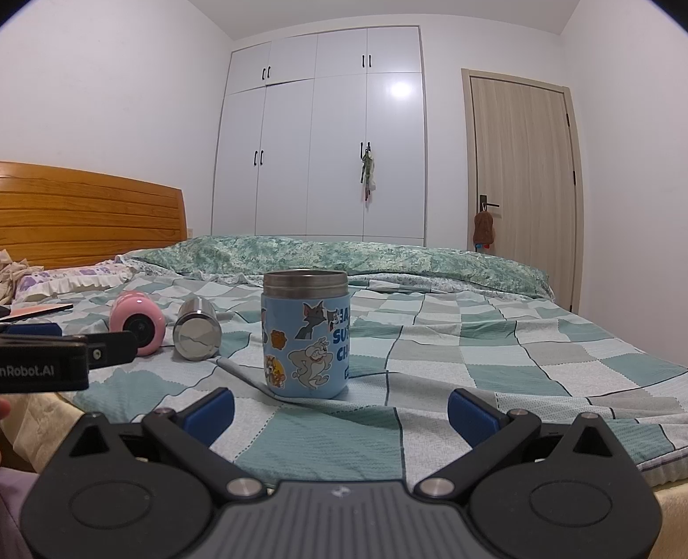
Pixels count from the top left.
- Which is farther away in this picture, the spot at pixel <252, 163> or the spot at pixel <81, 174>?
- The spot at pixel <252, 163>.
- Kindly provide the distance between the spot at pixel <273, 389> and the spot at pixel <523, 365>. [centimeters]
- 30 cm.
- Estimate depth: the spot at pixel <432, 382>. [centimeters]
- 29 cm.
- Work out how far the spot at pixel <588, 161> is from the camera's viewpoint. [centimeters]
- 180 cm.
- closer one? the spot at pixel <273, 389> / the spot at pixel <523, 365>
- The spot at pixel <273, 389>.
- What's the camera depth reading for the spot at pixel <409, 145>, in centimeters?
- 218 cm.
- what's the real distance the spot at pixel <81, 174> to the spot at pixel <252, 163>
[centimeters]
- 142 cm.
